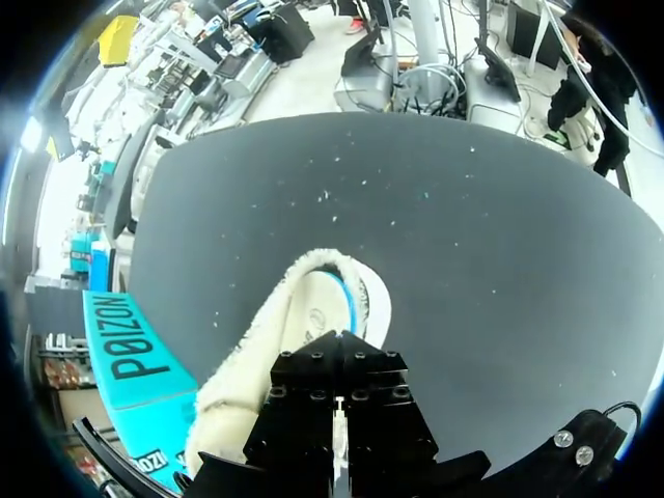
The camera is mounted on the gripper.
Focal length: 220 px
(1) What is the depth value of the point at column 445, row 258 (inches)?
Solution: Approx. 5.9 inches.
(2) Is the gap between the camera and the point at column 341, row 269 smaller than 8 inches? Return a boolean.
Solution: True
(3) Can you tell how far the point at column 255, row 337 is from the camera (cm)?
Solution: Approx. 13.2 centimetres.
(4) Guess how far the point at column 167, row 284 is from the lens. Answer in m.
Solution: Approx. 0.277 metres.
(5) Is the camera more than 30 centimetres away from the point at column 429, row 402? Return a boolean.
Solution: False
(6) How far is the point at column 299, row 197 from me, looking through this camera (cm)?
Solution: Approx. 20.0 centimetres.
